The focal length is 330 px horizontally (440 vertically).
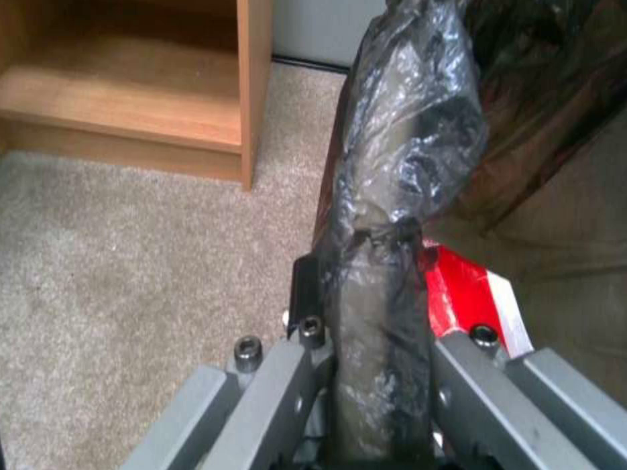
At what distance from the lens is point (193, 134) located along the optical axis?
1.585 ft

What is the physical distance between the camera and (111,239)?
1.511 ft

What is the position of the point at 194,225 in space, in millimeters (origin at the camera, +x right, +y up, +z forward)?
(-176, 10, 491)

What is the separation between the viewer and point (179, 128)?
1.595 feet

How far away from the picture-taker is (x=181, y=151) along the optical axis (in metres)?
0.509

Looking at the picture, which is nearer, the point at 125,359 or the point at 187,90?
the point at 125,359

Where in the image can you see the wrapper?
[467,296]

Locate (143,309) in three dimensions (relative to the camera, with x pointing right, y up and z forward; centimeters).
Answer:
(-21.6, -7.1, 42.0)

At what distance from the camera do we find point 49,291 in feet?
1.348

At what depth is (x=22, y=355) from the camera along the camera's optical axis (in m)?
0.370

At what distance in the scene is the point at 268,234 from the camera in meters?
0.502

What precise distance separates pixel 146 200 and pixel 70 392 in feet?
0.721

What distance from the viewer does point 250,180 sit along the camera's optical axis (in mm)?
519

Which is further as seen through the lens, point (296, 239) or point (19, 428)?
point (296, 239)

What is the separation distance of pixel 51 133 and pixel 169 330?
307 mm

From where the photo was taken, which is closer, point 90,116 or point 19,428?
point 19,428

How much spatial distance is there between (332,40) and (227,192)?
0.353 metres

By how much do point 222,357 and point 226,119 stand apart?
10.58 inches
